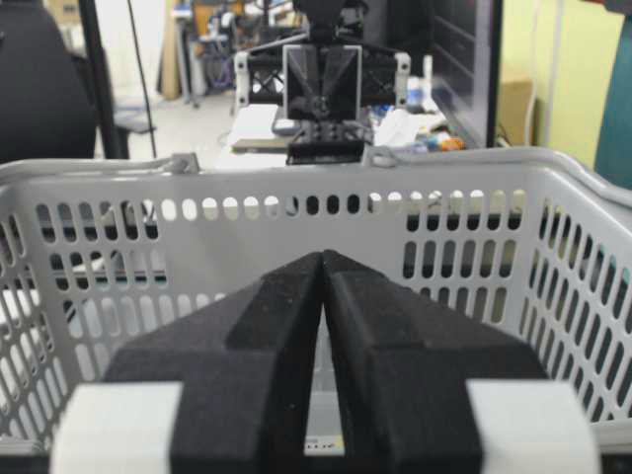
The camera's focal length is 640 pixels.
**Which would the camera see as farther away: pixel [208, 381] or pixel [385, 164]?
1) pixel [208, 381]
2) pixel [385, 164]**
2

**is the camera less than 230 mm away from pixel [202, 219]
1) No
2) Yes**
1

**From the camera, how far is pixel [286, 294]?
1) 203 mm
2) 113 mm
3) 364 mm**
2

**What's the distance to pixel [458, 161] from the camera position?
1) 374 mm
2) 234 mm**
1

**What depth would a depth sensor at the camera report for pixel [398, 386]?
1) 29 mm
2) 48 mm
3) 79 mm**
3

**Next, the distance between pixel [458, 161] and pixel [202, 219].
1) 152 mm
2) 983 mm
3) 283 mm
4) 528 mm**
1

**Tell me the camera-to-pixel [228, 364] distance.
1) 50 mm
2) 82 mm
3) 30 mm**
2

